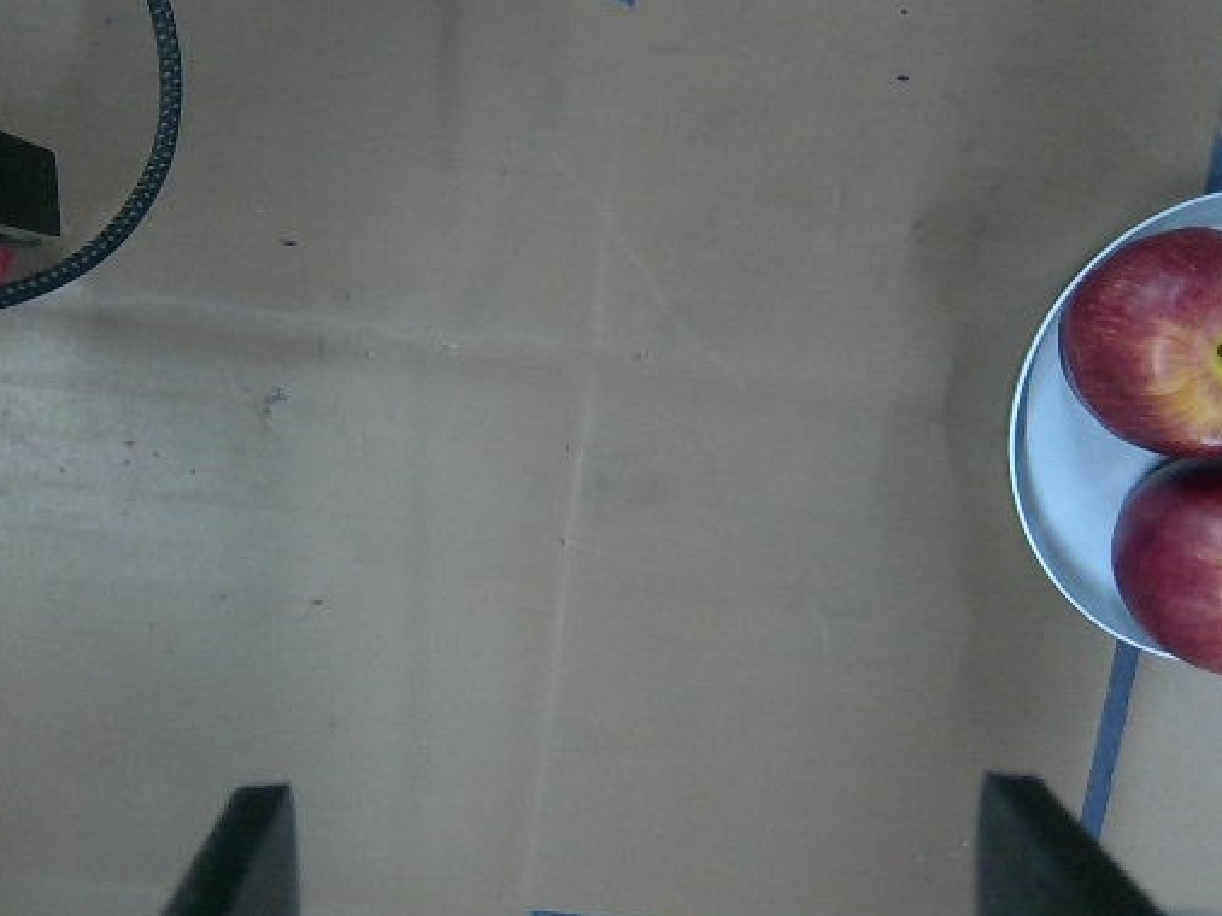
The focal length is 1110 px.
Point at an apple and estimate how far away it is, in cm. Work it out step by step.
Position in the image: (1187, 331)
Opposite edges: (1185, 230), (1185, 454)
Apparent size = 454 - 230 = 224 px
Actual size ~ 7.7 cm
Distance from the camera = focal length * actual size / apparent size = 1110 * 7.7 / 224 = 38.2 cm
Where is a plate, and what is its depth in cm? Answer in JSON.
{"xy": [1076, 473], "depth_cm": 44.0}
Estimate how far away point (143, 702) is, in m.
0.45
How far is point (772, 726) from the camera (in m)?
0.46
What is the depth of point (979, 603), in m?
0.45
